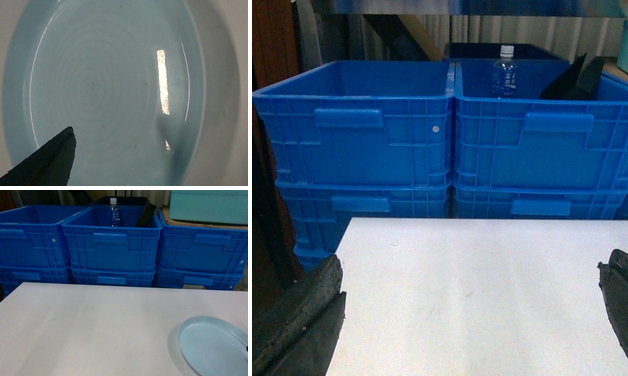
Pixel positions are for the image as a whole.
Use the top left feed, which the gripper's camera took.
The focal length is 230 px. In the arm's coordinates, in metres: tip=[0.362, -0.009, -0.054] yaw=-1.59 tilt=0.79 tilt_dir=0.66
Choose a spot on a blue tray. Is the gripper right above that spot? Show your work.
Blue tray: pixel (104, 81)
Spot straight below the gripper: (187, 131)
Gap right in the image ≈ -0.062 m
Gap up in the image ≈ 0.029 m
Image right, in the arm's axes = (cos(yaw), sin(yaw)) = (cos(-1.59), sin(-1.59)) = (-0.019, -1.000)
Image up, in the arm's axes = (-sin(yaw), cos(yaw)) = (1.000, -0.019)
Move = gap right × image right + gap up × image up = -0.062 × (-0.019, -1.000) + 0.029 × (1.000, -0.019) = (0.030, 0.061) m
Target = tip + move = (0.362, -0.009) + (0.030, 0.061) = (0.392, 0.052) m
Length of the move = √(0.030² + 0.061²) = 0.068 m
Lined up (within 0.02 m)? 0.068 ≥ 0.02, so no
